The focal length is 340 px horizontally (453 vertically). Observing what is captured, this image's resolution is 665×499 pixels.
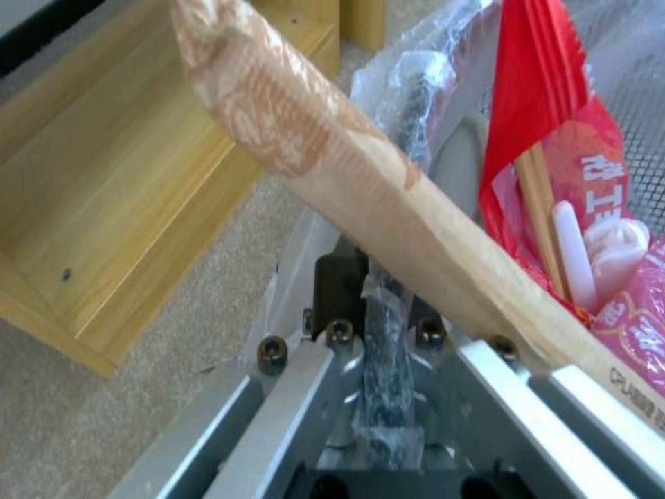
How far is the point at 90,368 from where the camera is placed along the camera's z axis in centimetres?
48.4

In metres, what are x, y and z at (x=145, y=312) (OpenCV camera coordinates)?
(-0.271, 0.066, 0.489)

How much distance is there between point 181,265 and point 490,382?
1.692 ft

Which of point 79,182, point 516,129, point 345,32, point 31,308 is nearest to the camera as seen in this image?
point 516,129

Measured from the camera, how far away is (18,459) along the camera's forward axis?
0.44 meters

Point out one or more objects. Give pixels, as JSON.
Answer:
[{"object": "wooden stick", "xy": [360, 187]}]

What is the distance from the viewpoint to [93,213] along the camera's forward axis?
47.6cm

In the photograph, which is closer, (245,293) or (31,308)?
(31,308)

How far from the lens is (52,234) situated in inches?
18.24

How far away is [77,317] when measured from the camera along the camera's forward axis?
0.41m

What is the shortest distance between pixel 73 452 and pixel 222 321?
0.733 ft

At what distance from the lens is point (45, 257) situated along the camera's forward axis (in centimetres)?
44.9

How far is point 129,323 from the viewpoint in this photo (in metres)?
0.47

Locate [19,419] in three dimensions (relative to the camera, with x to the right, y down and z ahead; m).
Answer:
(-0.427, 0.173, 0.458)

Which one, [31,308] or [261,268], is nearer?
[31,308]

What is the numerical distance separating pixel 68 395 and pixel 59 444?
49 millimetres

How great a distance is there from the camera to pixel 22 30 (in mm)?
761

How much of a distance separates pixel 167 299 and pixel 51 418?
0.612 feet
